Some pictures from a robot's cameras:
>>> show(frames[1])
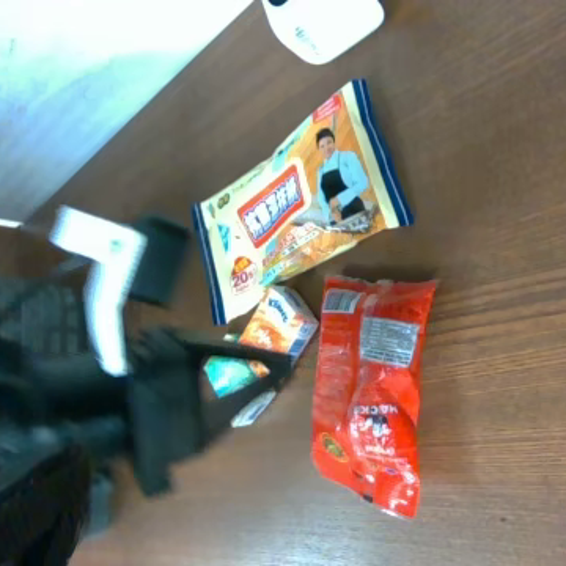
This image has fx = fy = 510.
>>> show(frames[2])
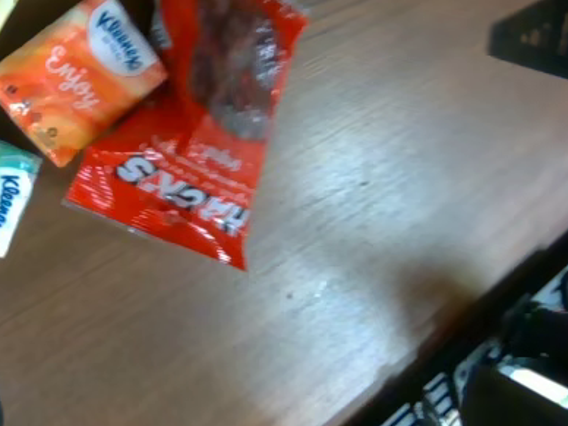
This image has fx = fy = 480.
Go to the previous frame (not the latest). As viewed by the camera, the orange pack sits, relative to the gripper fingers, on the right.
